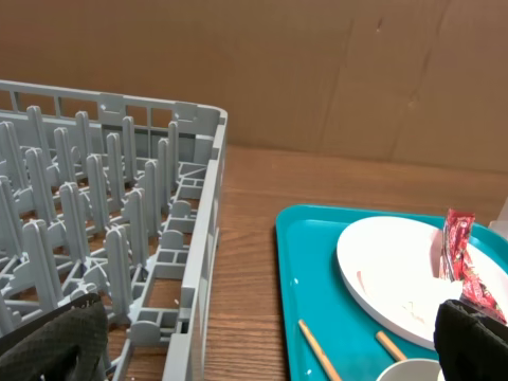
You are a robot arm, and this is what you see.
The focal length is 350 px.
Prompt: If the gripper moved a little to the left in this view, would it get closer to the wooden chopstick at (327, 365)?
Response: no

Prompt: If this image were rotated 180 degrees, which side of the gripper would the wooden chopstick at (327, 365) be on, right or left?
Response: left

